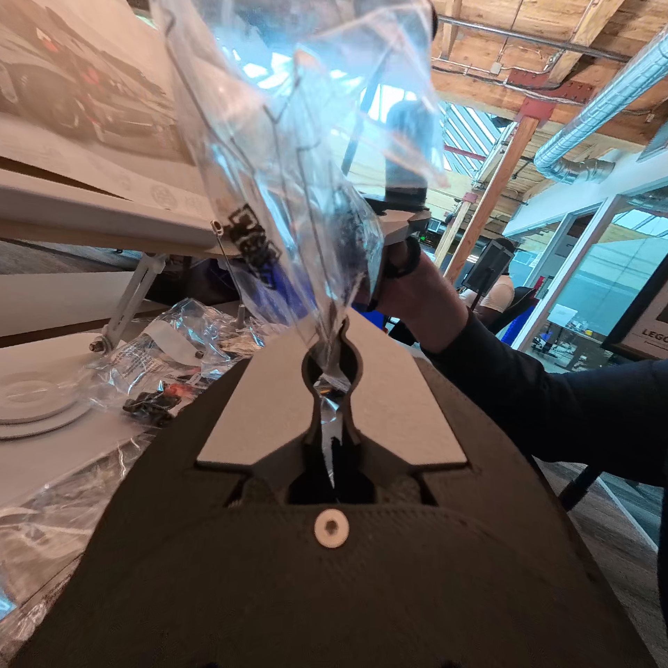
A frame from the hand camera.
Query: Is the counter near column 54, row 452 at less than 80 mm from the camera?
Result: No.
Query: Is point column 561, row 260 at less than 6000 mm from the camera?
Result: Yes.
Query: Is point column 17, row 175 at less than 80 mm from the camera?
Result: No.
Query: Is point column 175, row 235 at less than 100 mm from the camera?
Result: No.
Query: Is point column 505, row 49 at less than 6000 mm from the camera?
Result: Yes.
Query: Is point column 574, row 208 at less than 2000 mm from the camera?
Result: No.
